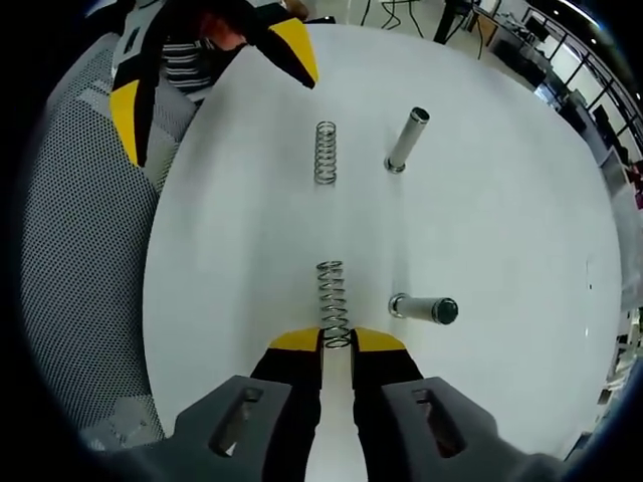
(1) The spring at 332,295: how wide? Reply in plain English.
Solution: I'd estimate 1.7 cm.
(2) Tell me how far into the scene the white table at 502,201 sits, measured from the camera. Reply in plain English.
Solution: I'd estimate 15.2 cm.
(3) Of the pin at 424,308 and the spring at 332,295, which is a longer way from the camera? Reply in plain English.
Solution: That would be the spring.
